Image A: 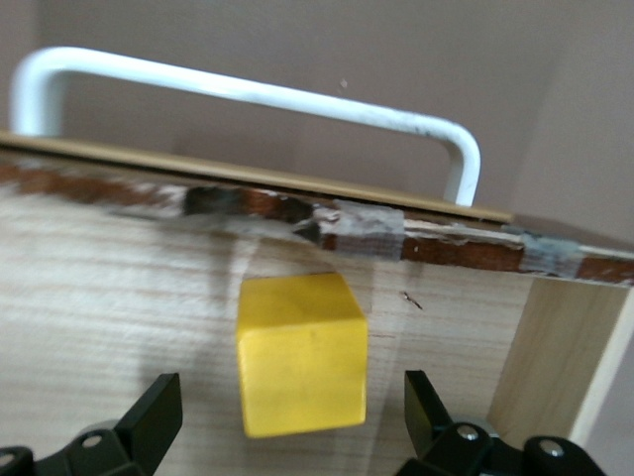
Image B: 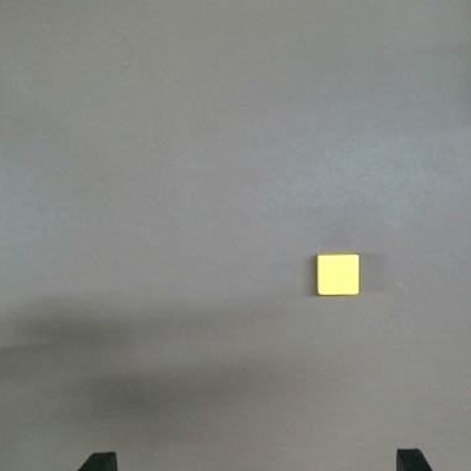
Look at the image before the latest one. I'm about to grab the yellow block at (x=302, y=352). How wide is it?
0.046 metres
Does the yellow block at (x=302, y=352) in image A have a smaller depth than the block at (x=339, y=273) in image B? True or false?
true
